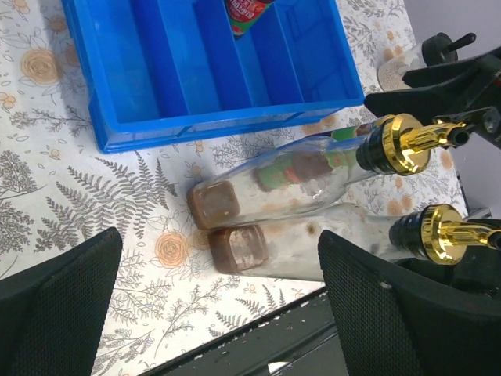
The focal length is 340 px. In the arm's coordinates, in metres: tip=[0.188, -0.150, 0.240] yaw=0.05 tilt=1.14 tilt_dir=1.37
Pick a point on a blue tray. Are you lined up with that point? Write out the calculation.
Blue tray: at (259, 92)
Where the gripper would land if it went straight down: (118, 250)
Offset right in the picture ≈ 0.178 m
Offset up in the picture ≈ 0.223 m
Picture right, in the arm's axes = (cos(yaw), sin(yaw)) = (cos(0.05), sin(0.05)) = (0.999, 0.050)
Picture up, in the arm's axes = (-sin(yaw), cos(yaw)) = (-0.050, 0.999)
Move = offset right × picture right + offset up × picture up = 0.178 × (0.999, 0.050) + 0.223 × (-0.050, 0.999) = (0.167, 0.232) m
Goal = tip + move = (0.188, -0.150) + (0.167, 0.232) = (0.355, 0.082) m
Length of the move = √(0.167² + 0.232²) = 0.286 m
Lined up (within 0.02 m)? 0.286 ≥ 0.02, so no
